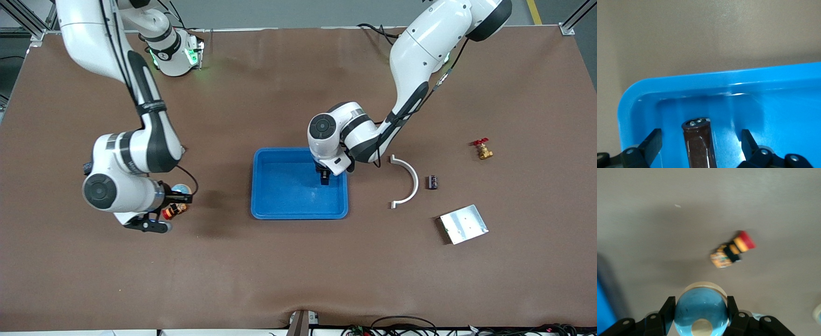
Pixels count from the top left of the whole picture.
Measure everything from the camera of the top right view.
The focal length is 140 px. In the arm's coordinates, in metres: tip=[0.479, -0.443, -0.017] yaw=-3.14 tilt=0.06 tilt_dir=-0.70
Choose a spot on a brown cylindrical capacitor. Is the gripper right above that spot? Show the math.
Brown cylindrical capacitor: at (699, 150)
Where the gripper would land: (701, 136)
Offset right in the image ≈ 0.002 m
Offset up in the image ≈ 0.001 m
Image right, in the arm's axes = (cos(yaw), sin(yaw)) = (cos(-3.14), sin(-3.14)) = (-1.000, -0.002)
Image up, in the arm's axes = (-sin(yaw), cos(yaw)) = (0.002, -1.000)
Move = offset right · image right + offset up · image up = 0.002 · (-1.000, -0.002) + 0.001 · (0.002, -1.000) = (-0.002, -0.001) m
Goal = tip + move = (0.479, -0.443) + (-0.002, -0.001) = (0.477, -0.444) m
Length of the move = √((-0.002)² + (-0.001)²) = 0.002 m
Lined up (within 0.02 m)? 0.002 < 0.02, so yes
